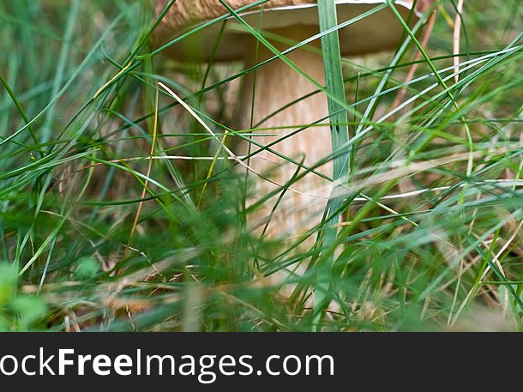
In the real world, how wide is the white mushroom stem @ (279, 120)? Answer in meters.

My estimate is 0.029 m.

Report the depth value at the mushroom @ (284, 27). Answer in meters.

Close to 0.261 m.

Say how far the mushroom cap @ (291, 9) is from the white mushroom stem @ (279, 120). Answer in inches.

Straight line: 2.0 in.

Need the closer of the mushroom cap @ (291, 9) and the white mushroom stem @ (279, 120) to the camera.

Closer: the mushroom cap

